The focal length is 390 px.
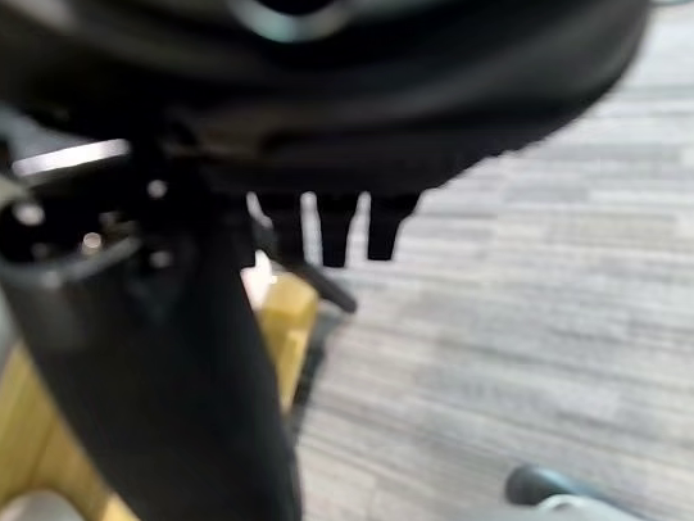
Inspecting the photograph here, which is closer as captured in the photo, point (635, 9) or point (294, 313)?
point (635, 9)

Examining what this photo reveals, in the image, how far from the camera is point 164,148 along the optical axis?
0.189 ft

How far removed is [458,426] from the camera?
51.6 cm

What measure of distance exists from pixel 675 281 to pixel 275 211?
564mm

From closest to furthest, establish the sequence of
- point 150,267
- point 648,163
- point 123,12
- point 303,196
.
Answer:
point 123,12
point 150,267
point 303,196
point 648,163

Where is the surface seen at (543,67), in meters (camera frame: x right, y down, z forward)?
(0.024, -0.024, 0.049)

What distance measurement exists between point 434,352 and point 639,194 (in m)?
0.339

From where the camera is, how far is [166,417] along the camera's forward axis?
0.238 feet

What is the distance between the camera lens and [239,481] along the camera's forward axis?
8.5 centimetres

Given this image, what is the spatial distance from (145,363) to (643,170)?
0.648 meters

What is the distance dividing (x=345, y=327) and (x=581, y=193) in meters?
0.396

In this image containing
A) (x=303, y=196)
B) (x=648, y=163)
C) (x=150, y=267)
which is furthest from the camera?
(x=648, y=163)

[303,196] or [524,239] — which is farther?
[524,239]

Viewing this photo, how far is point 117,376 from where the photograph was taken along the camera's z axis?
66 millimetres

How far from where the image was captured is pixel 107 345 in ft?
0.208

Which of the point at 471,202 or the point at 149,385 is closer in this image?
the point at 149,385

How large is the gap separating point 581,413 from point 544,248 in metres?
0.216

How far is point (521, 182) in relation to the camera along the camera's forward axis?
0.593 metres

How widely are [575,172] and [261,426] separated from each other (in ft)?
2.011

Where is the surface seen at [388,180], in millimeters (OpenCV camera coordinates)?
(7, -14, 68)

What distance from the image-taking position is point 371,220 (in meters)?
0.102

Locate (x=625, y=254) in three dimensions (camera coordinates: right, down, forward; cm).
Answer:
(35.4, -0.7, 50.7)

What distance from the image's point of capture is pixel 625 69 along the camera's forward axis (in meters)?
0.056
